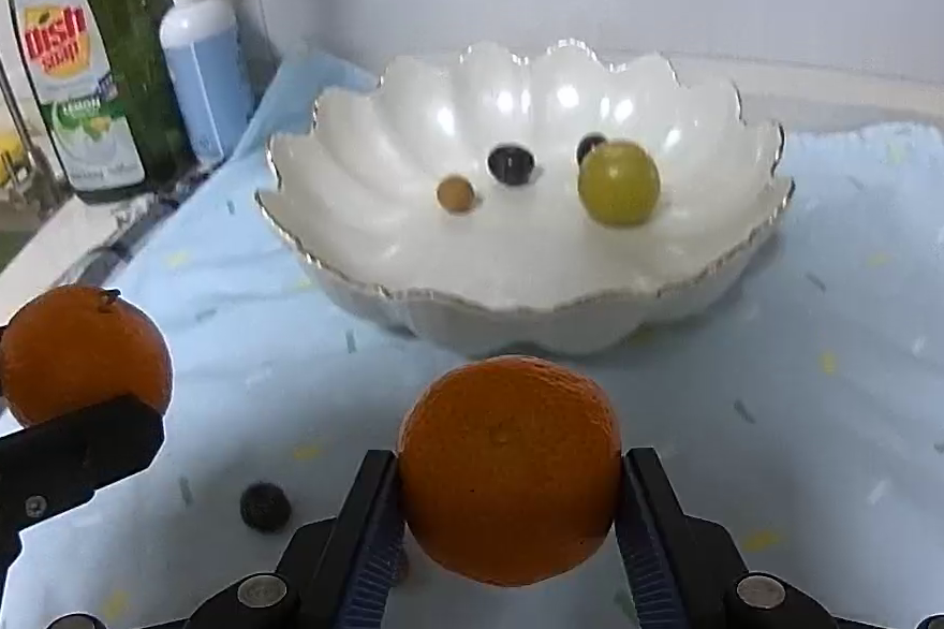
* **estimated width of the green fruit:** 1.8 inches
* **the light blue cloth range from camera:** 10.8 inches
